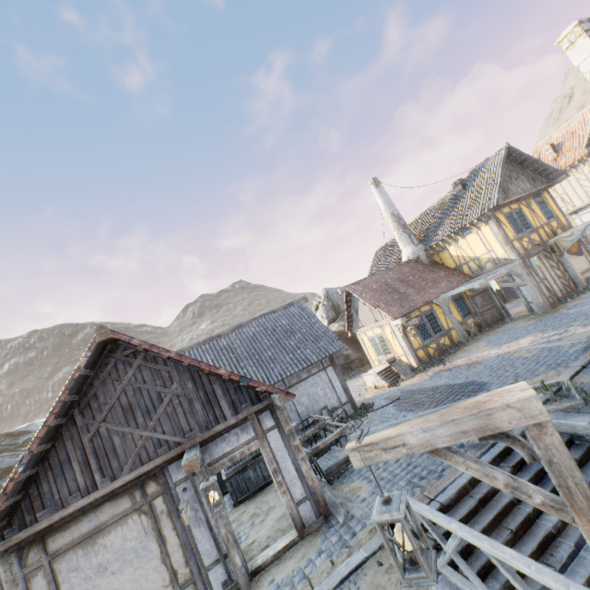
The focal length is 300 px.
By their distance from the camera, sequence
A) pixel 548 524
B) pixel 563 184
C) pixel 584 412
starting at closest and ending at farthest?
pixel 548 524
pixel 584 412
pixel 563 184

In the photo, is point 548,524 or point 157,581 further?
point 157,581

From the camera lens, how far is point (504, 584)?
15.2ft

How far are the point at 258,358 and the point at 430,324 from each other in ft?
31.9

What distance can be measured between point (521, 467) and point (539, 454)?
5.68 meters

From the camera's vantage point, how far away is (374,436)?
2537 millimetres

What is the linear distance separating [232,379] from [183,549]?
3493 mm

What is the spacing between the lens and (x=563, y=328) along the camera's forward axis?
11656 millimetres

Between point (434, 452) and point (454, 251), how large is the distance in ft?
60.8

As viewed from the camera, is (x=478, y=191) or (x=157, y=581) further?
(x=478, y=191)

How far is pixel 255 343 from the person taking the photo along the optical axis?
13672 millimetres

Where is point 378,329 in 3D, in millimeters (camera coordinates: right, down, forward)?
(4825, 2000, 17062)

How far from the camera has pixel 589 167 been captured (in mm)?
20391

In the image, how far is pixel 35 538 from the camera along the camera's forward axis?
548cm

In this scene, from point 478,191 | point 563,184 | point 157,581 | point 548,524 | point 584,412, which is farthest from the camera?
point 563,184

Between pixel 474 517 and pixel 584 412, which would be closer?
pixel 474 517

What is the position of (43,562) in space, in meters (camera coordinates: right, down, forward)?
(-4.63, 4.93, 5.43)

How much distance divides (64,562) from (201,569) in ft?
8.33

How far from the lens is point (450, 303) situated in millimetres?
17125

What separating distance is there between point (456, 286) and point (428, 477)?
13.0 m

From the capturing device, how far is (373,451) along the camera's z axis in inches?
98.1

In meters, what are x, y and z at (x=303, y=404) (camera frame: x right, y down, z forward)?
(0.38, 4.76, 12.85)

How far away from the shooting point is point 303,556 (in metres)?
6.14
